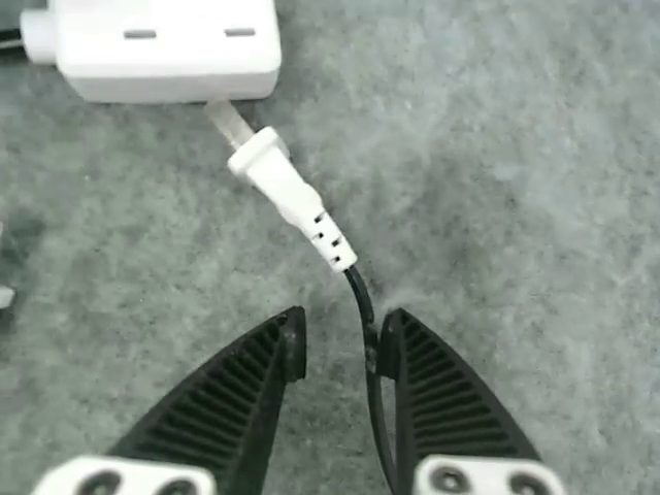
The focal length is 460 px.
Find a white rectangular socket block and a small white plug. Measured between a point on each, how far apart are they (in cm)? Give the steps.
White rectangular socket block: pixel (120, 51), depth ~ 10.2 cm
Small white plug: pixel (260, 160), depth ~ 12.0 cm
Difference in the image plane ~ 3.4 cm
Depth difference = 12.0 - 10.2 = 1.8 cm
Total distance = sqrt(difference in the image plane**2 + depth difference**2) = sqrt(3.4**2 + 1.8**2) = 3.8 cm
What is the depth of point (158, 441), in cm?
7.9
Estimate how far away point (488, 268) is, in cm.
15.5
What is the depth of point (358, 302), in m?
0.135
